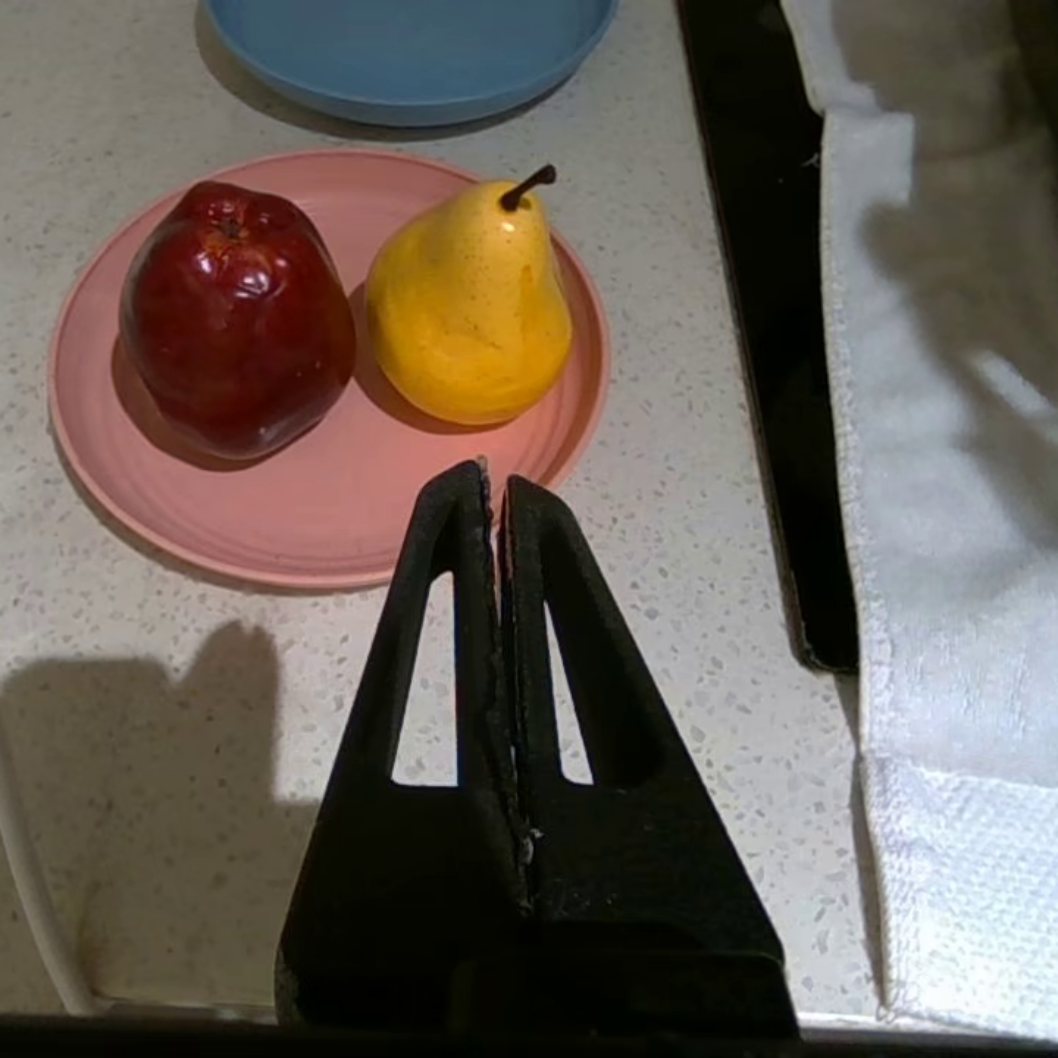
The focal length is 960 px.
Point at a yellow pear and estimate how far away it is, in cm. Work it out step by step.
Pixel: (469, 313)
Opposite edges: (455, 194), (480, 423)
Span in the image = √((480 - 455)² + (423 - 194)²) = 230 px
Actual span ≈ 7.2 cm
Depth = focal length × actual span / span in the image = 960 × 7.2 / 230 = 30.1 cm
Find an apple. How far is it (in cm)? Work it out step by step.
Pixel: (234, 303)
Opposite edges: (173, 207), (302, 434)
Span in the image = √((302 - 173)² + (434 - 207)²) = 261 px
Actual span ≈ 7.5 cm
Depth = focal length × actual span / span in the image = 960 × 7.5 / 261 = 27.6 cm
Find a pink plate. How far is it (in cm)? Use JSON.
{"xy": [287, 519], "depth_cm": 31.5}
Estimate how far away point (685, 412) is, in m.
0.352
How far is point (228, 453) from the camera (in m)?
0.300
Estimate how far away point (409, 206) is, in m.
0.383
